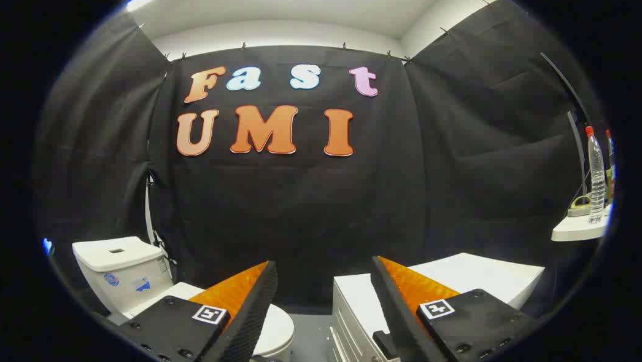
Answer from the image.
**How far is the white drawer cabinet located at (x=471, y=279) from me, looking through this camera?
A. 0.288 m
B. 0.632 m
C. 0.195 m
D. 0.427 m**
D. 0.427 m

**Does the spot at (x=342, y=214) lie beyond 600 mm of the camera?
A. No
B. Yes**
B. Yes

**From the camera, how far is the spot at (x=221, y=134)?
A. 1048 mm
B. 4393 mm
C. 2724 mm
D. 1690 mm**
A. 1048 mm

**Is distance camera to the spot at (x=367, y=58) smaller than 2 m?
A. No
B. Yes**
B. Yes

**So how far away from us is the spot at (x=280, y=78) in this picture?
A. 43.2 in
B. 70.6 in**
A. 43.2 in

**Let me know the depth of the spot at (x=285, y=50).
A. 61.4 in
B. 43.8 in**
B. 43.8 in

